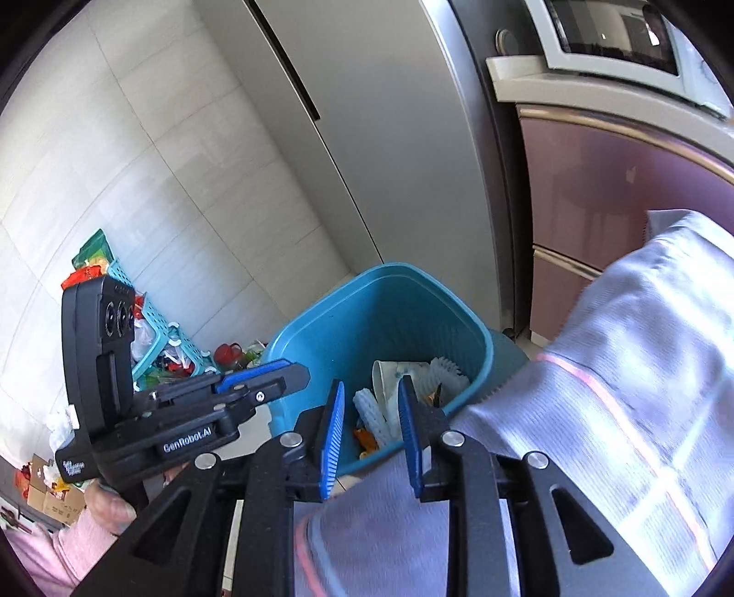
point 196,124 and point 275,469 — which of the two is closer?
point 275,469

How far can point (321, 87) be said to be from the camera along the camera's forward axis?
0.533m

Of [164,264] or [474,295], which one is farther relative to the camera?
[164,264]

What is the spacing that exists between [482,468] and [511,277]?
682 mm

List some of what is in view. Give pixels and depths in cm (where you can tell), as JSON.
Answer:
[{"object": "turquoise basket", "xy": [170, 335], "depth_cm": 94.0}, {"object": "grey cloth", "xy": [620, 413]}]

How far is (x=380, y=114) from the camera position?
1.616 ft

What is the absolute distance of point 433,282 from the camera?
0.852 ft

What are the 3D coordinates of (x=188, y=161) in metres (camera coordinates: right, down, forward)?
(-0.719, -0.624, 0.824)

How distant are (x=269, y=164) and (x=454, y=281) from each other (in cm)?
90.1

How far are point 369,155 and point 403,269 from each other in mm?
502

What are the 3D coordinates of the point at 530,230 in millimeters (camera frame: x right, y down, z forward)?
(391, -212, 581)

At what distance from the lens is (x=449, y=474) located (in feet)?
0.229

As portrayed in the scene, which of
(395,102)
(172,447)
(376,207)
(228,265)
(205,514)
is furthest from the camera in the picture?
(228,265)

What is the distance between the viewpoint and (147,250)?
87.9cm

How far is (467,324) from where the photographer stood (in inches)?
9.01

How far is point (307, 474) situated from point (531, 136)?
1.869 feet

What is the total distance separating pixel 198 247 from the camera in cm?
101.4

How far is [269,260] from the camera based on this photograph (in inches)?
48.56
